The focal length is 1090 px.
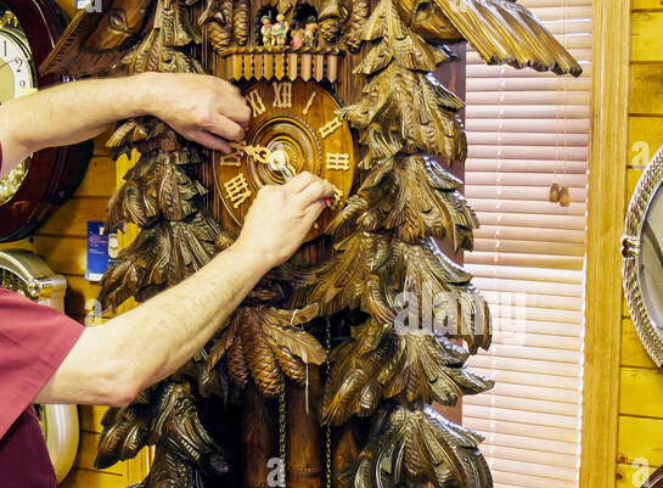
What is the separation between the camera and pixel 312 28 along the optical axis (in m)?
1.84

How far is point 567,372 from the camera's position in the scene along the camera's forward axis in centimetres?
235

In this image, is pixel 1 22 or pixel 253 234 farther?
pixel 1 22

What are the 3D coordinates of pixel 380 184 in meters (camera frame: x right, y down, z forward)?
(0.08, -0.09, 1.68)

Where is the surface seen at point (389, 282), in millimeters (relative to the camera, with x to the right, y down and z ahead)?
(90, 60, 1679)

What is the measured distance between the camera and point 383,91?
1683 millimetres

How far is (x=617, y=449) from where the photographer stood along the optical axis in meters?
2.14

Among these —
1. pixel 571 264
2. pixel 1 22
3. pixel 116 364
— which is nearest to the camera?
pixel 116 364

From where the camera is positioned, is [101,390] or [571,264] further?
[571,264]

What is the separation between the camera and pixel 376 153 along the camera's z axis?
5.50 feet

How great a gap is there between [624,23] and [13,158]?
120 cm

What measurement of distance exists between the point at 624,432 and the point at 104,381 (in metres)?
1.07

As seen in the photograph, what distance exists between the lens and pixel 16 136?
7.04ft

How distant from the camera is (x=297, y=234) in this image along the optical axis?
1743 millimetres

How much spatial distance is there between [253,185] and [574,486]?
103 centimetres

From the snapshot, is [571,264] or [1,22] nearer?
[571,264]

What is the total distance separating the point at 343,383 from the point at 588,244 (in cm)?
73

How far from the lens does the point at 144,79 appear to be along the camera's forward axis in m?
1.91

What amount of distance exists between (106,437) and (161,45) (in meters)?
0.68

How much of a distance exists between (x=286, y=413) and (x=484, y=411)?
717 mm

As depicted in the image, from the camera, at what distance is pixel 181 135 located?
1.90 meters

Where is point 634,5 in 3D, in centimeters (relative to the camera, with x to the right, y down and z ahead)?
(59, -46, 214)

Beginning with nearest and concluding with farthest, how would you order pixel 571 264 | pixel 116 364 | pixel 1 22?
pixel 116 364
pixel 571 264
pixel 1 22
